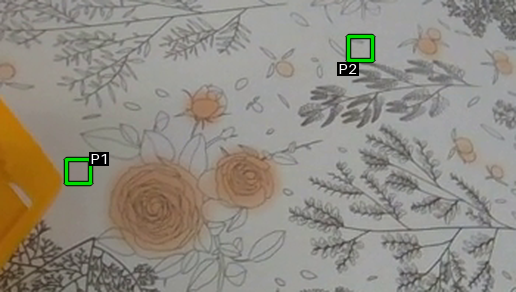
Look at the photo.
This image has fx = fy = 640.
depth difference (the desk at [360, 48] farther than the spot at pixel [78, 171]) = 77 mm
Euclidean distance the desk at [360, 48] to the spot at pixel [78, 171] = 161 mm
